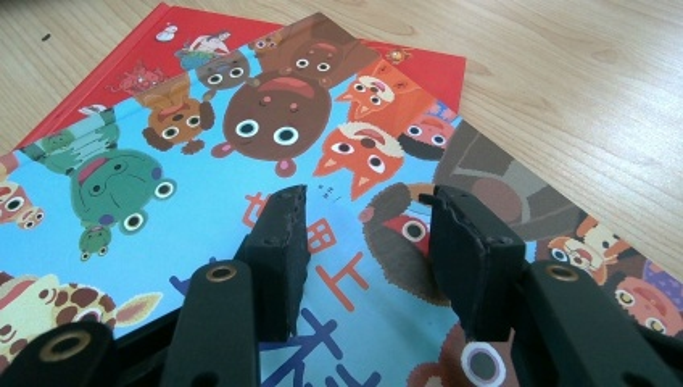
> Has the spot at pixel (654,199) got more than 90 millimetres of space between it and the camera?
Yes
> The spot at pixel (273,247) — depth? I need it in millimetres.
67 millimetres
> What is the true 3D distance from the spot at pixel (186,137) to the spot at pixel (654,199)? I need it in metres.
0.192 metres
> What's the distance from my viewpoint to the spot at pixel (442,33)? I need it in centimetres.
20.4 centimetres
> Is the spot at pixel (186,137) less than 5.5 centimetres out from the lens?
No
